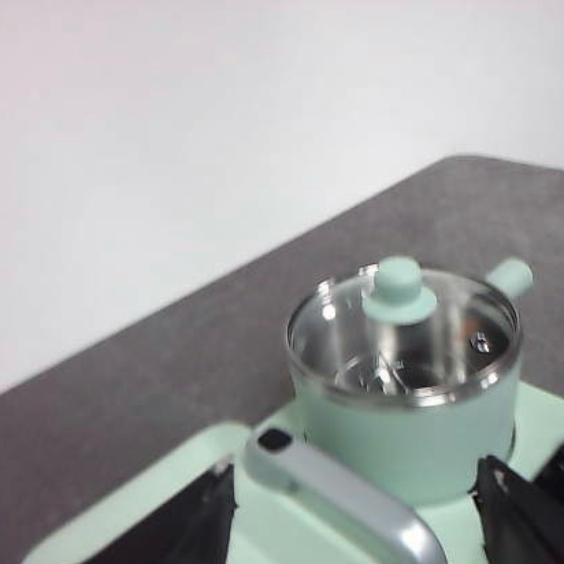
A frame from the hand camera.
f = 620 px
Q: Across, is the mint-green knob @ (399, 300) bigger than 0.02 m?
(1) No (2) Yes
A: 2
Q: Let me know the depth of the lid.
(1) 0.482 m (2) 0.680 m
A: 1
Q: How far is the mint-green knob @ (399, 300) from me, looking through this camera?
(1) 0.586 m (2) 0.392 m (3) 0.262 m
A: 2
